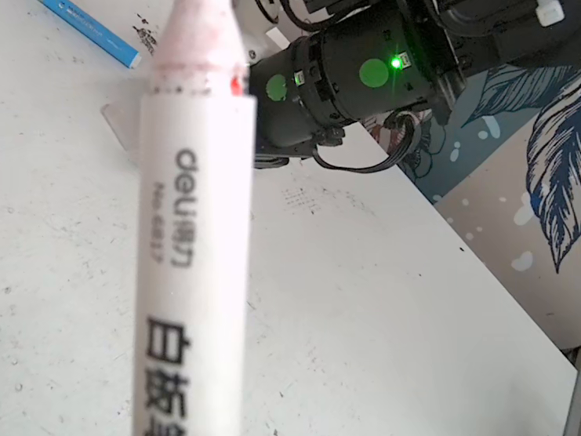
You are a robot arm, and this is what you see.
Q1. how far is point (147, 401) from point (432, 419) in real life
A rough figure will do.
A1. approx. 41 cm

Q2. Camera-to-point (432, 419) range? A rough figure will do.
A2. approx. 44 cm

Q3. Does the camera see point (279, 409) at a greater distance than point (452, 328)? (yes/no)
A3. no

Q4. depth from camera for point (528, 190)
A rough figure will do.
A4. approx. 70 cm

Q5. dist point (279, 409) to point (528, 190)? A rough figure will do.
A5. approx. 48 cm

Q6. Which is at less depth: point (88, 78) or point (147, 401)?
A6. point (147, 401)

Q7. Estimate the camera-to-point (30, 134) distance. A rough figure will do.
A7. approx. 33 cm

